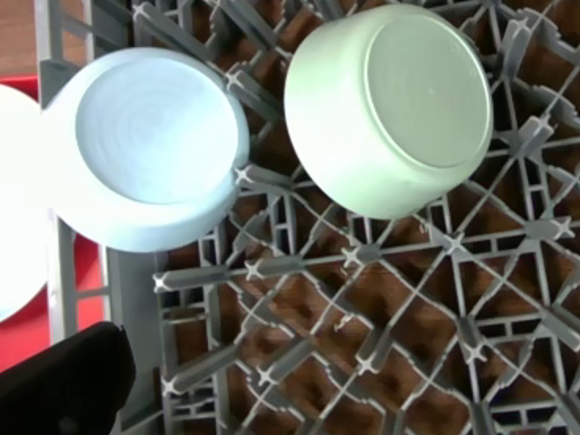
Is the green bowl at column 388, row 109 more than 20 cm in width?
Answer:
No
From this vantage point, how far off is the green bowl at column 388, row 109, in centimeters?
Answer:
About 24.0 cm
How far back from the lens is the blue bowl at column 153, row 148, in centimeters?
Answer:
About 26.5 cm
